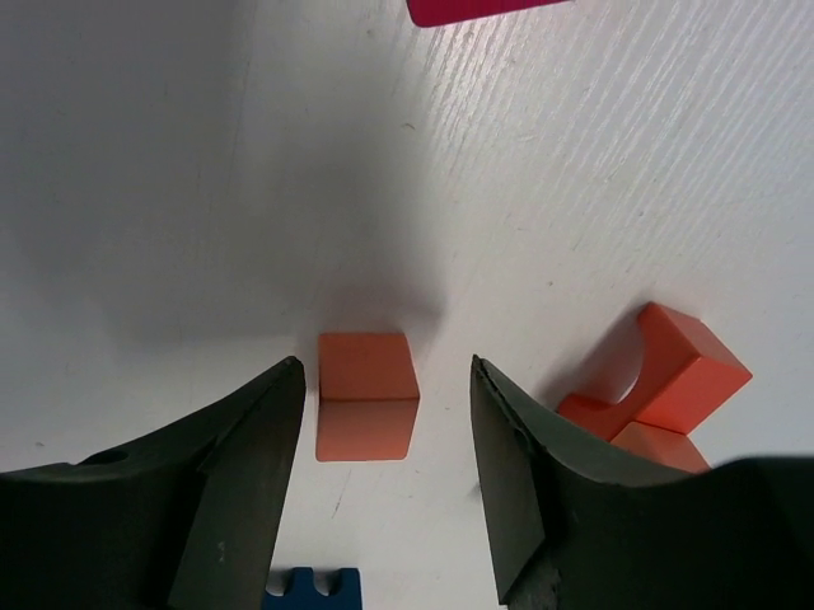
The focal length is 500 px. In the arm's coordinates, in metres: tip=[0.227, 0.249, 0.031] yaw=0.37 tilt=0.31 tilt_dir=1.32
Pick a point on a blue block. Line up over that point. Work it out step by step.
Blue block: at (346, 583)
Where the gripper would land: (383, 355)
Error right in the picture: about -0.021 m
Error up in the picture: about -0.165 m
Picture right, in the arm's axes = (cos(yaw), sin(yaw)) = (cos(0.37), sin(0.37)) = (0.932, 0.362)
Picture up, in the arm's axes = (-sin(yaw), cos(yaw)) = (-0.362, 0.932)
Move = error right * picture right + error up * picture up = -0.021 * (0.932, 0.362) + (-0.165) * (-0.362, 0.932) = (0.040, -0.161) m
Goal = tip + move = (0.227, 0.249) + (0.040, -0.161) = (0.267, 0.088) m
Distance to move = sqrt(0.040^2 + (-0.161)^2) = 0.166 m
Lined up before moving (within 0.02 m)? 0.166 >= 0.02, so no
